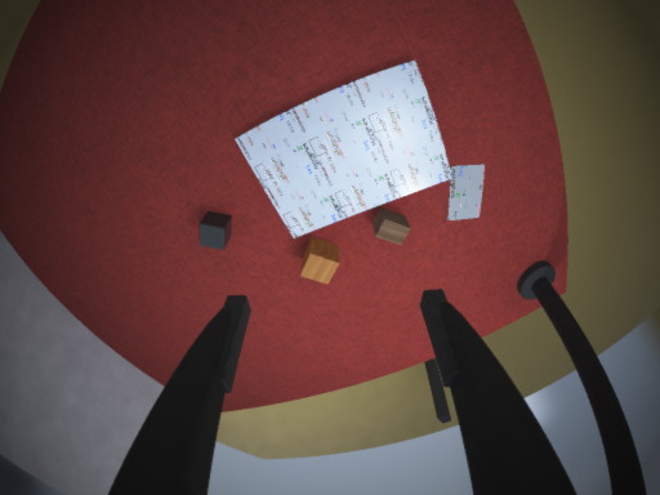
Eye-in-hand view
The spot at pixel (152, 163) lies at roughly 34 cm from the camera.
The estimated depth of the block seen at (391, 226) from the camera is 36 cm.
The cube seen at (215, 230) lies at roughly 36 cm from the camera.
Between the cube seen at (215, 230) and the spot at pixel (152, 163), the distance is 14 cm.
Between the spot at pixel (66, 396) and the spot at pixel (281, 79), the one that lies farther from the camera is the spot at pixel (66, 396).
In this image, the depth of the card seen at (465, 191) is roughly 36 cm.
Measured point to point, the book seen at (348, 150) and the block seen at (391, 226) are 11 cm apart.
